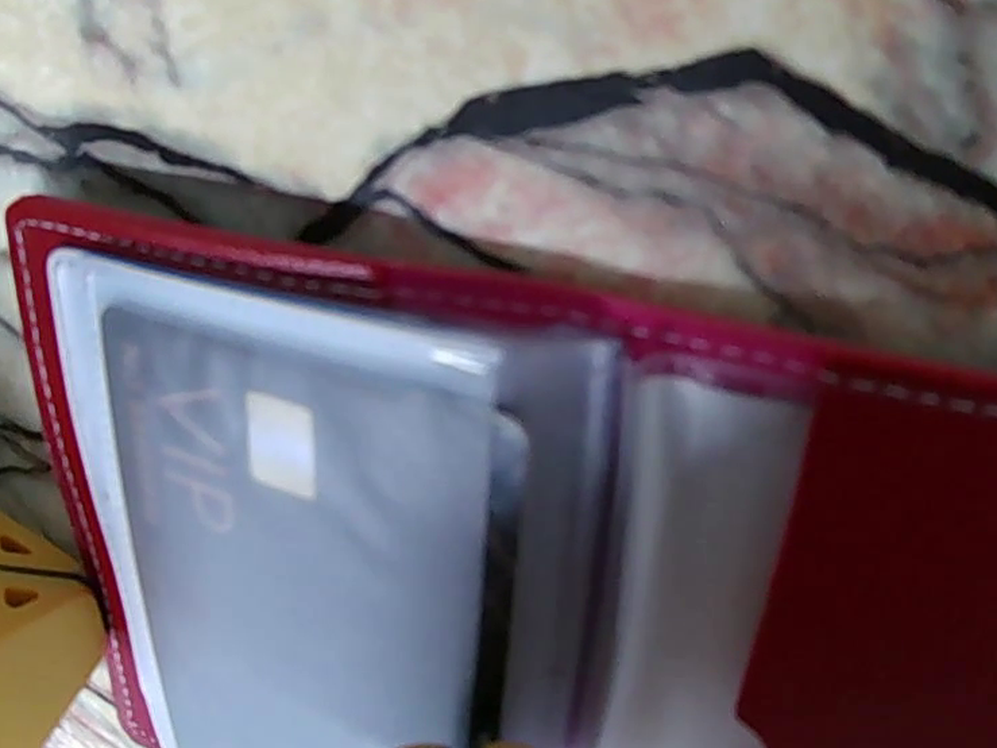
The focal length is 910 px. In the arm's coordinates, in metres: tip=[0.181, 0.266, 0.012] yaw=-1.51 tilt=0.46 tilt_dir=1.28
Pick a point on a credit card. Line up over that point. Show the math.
Credit card: pixel (323, 569)
Going straight down, the gripper lands at: (492, 707)
Error right in the image ~ -0.021 m
Error up in the image ~ 0.013 m
Image right, in the arm's axes = (cos(yaw), sin(yaw)) = (cos(-1.51), sin(-1.51)) = (0.061, -0.998)
Image up, in the arm's axes = (-sin(yaw), cos(yaw)) = (0.998, 0.061)
Move = error right * image right + error up * image up = -0.021 * (0.061, -0.998) + 0.013 * (0.998, 0.061) = (0.012, 0.022) m
Target = tip + move = (0.181, 0.266) + (0.012, 0.022) = (0.193, 0.288) m
Distance to move = sqrt(0.012**2 + 0.022**2) = 0.025 m
Lined up to begin with (within 0.02 m)? 0.025 >= 0.02, so no
